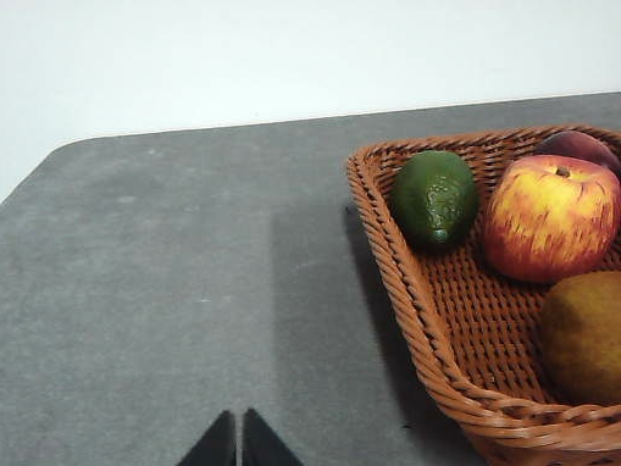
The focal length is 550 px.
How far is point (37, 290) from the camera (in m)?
0.40
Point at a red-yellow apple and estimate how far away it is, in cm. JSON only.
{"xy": [550, 218], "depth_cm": 29.7}
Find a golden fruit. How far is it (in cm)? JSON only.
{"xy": [585, 336], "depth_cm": 23.8}
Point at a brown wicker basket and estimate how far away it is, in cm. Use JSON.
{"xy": [426, 306], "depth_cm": 24.1}
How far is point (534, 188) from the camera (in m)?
0.30
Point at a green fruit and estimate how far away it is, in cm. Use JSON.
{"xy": [437, 199], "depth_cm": 34.8}
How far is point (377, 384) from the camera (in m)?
0.29
